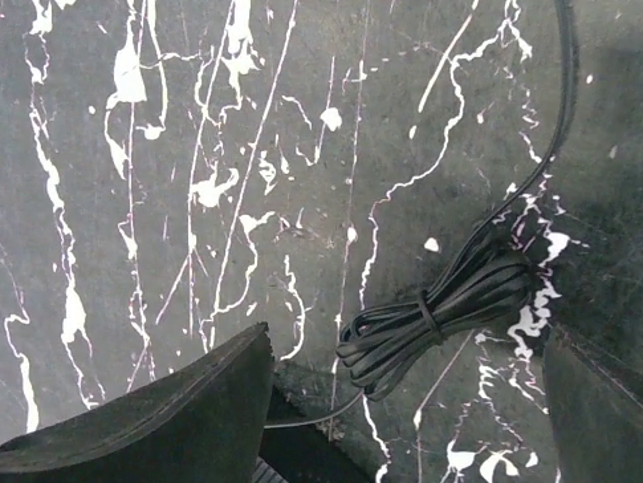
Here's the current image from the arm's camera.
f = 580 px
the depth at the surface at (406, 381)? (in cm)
The camera is 18.8 cm from the surface at (406, 381).
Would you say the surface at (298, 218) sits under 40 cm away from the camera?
yes
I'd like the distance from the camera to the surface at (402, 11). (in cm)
15.8 cm, roughly.
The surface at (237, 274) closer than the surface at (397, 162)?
no
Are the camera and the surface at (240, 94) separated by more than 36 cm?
no
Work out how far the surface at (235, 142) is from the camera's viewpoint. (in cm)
Close to 19.8 cm.
